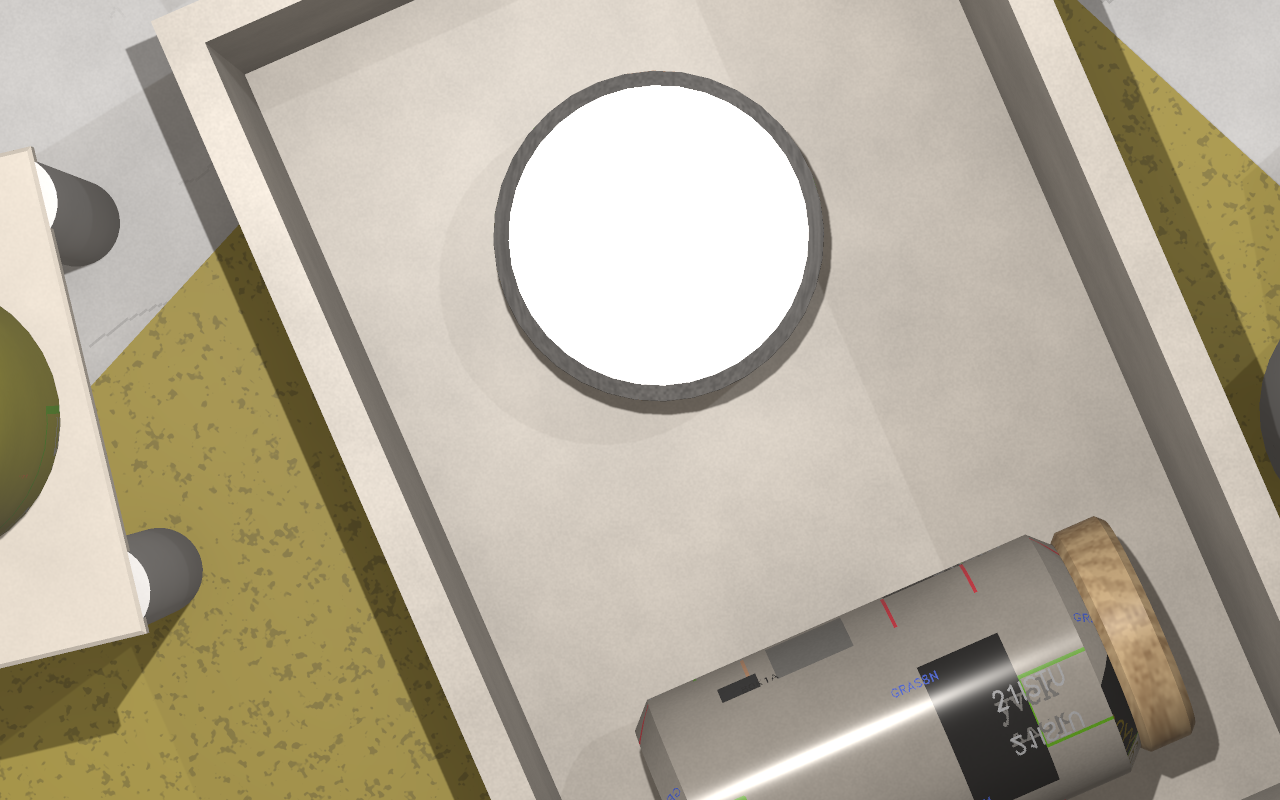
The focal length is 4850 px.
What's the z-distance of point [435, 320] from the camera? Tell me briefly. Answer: Depth: 128 cm.
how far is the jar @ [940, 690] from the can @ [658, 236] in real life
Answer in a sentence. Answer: It comes to 14 cm.
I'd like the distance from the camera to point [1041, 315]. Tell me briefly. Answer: Approximately 128 cm.
